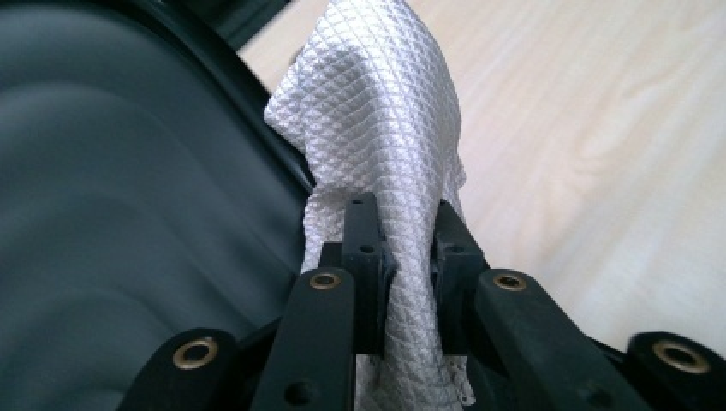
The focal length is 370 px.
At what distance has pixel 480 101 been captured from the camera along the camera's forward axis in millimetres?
320

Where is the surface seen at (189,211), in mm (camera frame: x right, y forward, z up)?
(-89, 191, -3)

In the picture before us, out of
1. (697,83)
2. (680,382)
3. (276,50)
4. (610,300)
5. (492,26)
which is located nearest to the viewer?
(680,382)

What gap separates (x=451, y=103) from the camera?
13.0 centimetres

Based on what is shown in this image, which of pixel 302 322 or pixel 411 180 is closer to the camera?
pixel 302 322

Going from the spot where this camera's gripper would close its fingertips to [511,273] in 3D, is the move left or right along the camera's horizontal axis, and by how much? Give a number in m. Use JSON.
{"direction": "right", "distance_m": 0.020}

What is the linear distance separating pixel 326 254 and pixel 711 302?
27.5 centimetres

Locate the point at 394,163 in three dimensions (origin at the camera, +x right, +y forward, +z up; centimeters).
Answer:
(0.8, 9.3, 1.0)

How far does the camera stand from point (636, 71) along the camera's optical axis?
1.004 feet

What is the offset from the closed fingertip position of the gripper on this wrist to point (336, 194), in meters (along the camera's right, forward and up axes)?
(-0.020, 0.027, 0.011)

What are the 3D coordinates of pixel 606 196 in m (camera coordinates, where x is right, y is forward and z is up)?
(0.180, 0.270, 0.006)

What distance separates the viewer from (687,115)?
0.28m

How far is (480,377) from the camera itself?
0.08 metres

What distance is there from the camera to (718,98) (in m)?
0.28

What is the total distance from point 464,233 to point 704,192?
0.28m

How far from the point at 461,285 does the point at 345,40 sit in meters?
0.07

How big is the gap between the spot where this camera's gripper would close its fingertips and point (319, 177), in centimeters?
4.1

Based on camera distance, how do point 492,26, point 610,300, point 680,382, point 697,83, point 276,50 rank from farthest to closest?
point 276,50, point 492,26, point 697,83, point 610,300, point 680,382

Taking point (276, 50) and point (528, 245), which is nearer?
point (528, 245)

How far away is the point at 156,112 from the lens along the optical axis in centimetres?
18.9

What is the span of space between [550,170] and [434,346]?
24.9cm

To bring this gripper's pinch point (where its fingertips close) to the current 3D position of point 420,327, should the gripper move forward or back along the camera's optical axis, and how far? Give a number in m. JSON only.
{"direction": "back", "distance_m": 0.032}

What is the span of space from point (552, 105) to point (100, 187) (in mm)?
325

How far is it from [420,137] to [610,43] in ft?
1.08

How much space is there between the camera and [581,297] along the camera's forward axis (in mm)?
247

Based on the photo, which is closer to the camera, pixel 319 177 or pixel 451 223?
pixel 451 223

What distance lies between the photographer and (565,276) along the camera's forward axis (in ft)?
0.83
